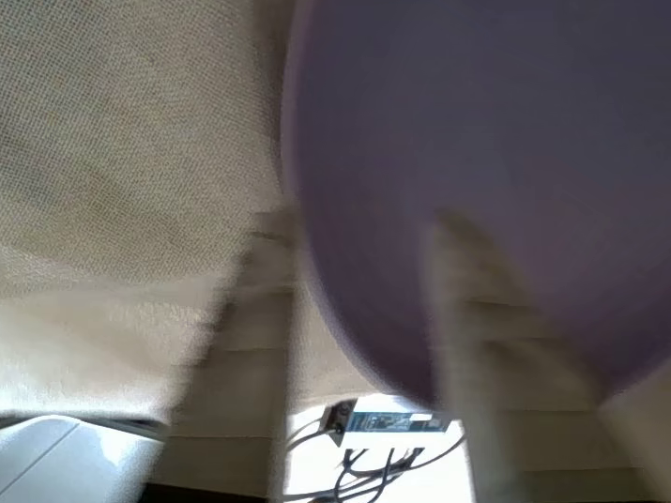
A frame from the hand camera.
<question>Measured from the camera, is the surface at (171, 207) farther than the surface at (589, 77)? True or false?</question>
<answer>false</answer>
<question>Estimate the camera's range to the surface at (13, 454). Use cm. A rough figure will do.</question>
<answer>40</answer>
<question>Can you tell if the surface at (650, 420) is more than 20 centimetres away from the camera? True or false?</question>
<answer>true</answer>
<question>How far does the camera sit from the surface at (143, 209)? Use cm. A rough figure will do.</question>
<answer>15</answer>
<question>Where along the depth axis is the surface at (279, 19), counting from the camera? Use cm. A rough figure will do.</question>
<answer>13</answer>
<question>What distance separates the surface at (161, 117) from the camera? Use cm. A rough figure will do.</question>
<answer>14</answer>
